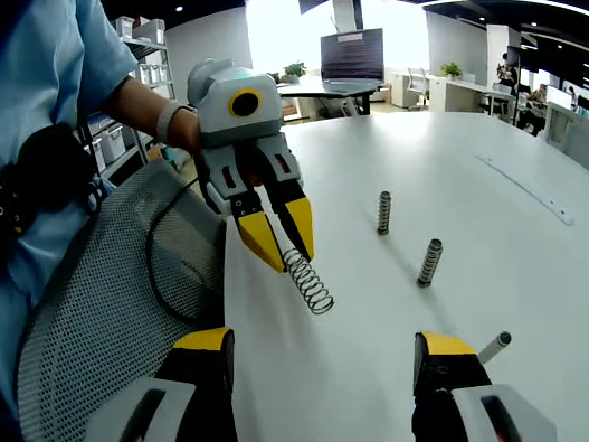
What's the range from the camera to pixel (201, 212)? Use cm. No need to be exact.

35 centimeters from the camera.

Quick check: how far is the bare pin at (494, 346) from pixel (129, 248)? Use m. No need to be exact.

Roughly 0.35 meters in a straight line.

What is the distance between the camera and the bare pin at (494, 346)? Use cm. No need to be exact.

Its depth is about 11 centimeters.

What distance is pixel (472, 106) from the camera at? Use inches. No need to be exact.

Approximately 107 inches.

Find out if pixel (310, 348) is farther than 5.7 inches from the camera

yes

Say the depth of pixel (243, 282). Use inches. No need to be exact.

Estimated at 11 inches.

